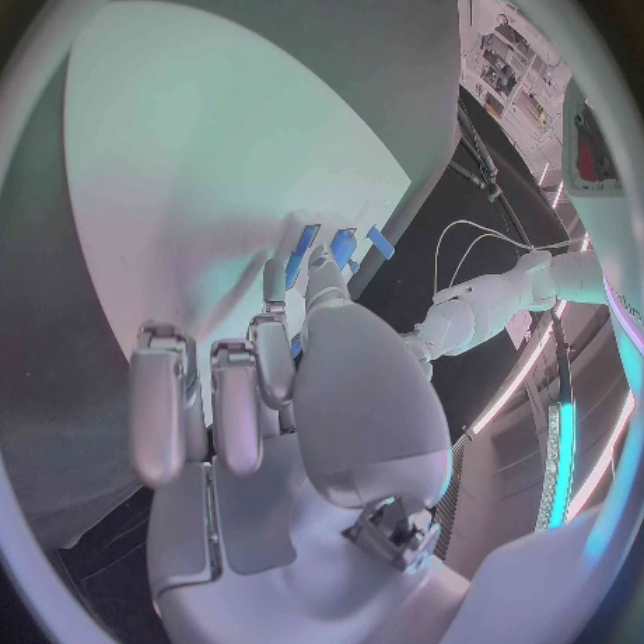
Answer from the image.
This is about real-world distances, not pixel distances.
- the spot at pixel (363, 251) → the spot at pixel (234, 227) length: 257 millimeters
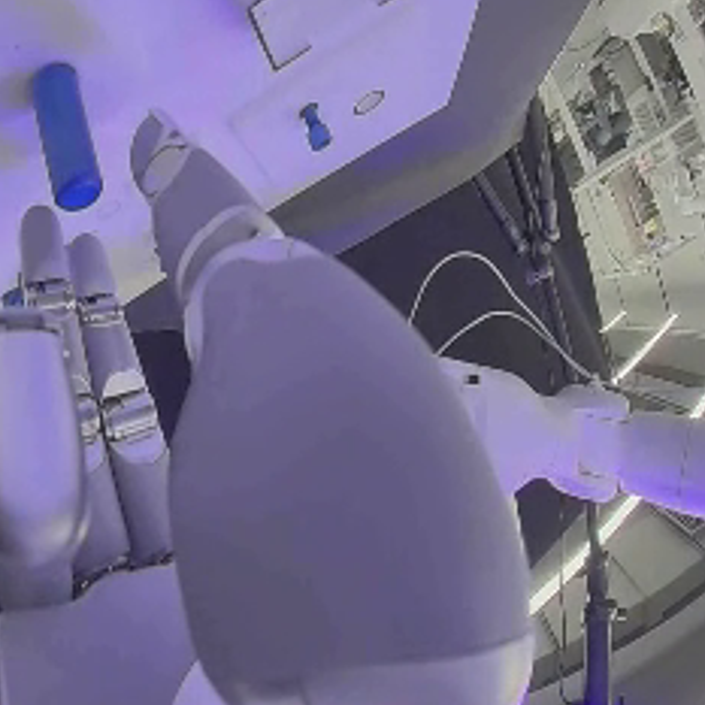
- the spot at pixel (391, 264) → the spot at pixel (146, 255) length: 572 millimeters
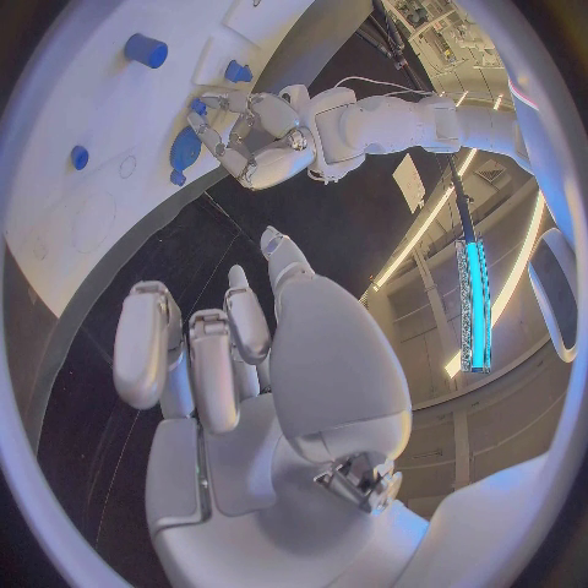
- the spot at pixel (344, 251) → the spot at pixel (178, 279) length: 1000 millimeters
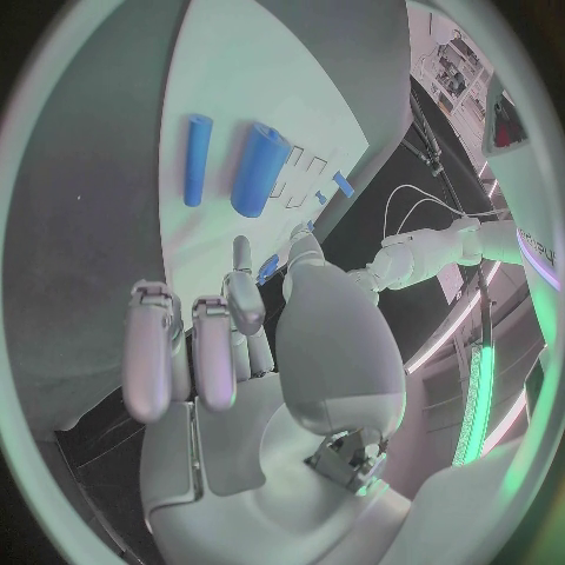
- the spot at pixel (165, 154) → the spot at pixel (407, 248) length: 448 millimeters
